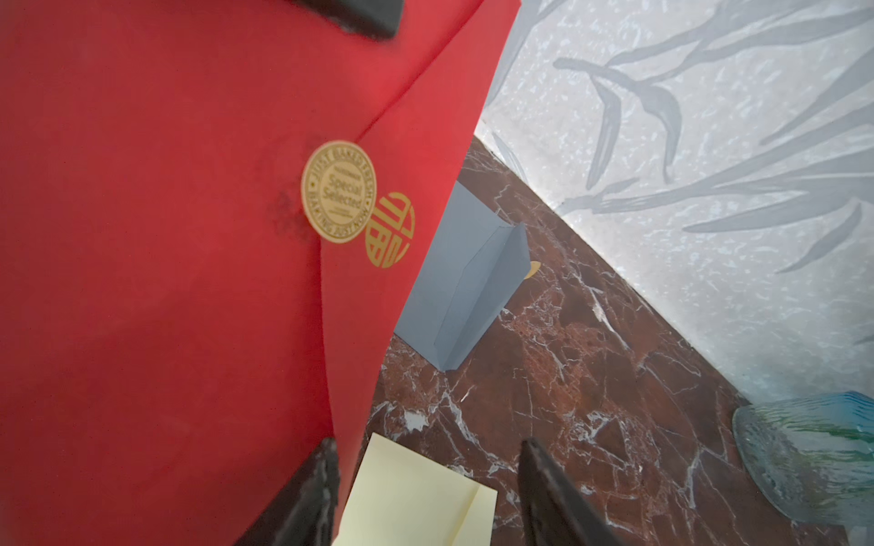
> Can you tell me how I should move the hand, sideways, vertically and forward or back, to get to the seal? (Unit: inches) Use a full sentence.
Getting the fingertips onto the seal requires moving 1.0 inches to the left, 2.8 inches up and 1.0 inches forward.
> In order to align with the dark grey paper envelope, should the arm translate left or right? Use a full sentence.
To reach the dark grey paper envelope, the hand has to go right.
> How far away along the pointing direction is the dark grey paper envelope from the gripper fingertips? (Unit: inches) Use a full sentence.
Moving straight along its axis, the tool tip reaches the level of the dark grey paper envelope after 10.3 inches.
